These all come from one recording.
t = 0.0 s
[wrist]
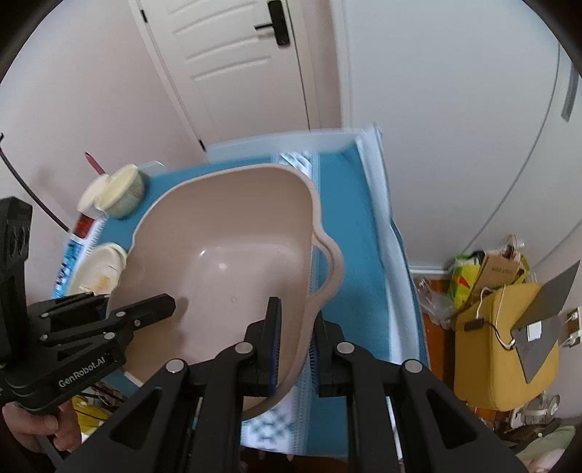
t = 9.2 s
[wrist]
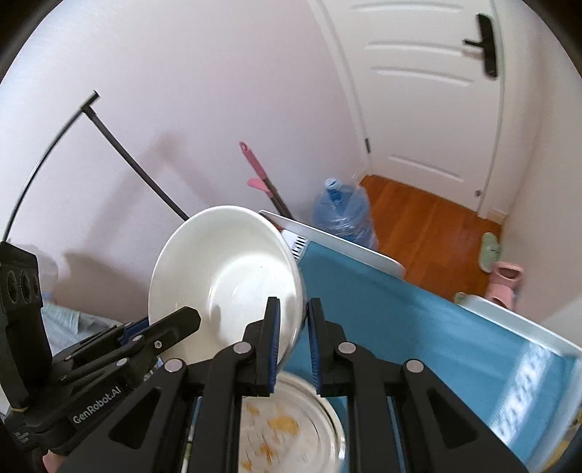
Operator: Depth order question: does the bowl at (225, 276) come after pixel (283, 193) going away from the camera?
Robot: no
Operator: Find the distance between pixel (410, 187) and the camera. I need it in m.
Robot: 1.228 m
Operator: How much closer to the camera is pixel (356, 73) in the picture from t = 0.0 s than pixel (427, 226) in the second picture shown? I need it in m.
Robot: 0.770 m
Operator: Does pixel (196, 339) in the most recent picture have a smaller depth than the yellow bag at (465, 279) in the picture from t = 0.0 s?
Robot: yes
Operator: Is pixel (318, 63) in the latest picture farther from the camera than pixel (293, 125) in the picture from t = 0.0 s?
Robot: no
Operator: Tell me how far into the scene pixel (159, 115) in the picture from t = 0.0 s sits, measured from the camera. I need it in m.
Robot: 0.984 m
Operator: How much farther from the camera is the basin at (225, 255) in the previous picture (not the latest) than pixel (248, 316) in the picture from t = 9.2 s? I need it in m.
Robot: 0.042 m
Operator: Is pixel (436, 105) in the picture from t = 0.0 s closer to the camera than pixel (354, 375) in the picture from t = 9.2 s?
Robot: no
